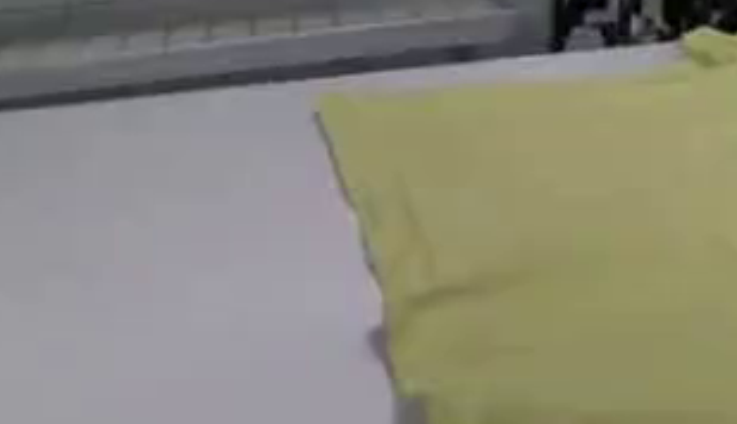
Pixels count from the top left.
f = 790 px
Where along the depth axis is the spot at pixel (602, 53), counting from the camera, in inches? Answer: roughly 25.9 inches
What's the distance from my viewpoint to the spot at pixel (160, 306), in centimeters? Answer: roughly 34.4 centimeters
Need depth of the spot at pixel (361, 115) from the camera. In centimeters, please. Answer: roughly 54.7 centimeters
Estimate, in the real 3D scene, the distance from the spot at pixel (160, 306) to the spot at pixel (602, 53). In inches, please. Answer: roughly 18.0 inches
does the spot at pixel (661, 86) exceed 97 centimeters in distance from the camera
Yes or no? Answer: no
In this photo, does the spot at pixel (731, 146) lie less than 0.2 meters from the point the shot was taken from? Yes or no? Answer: no
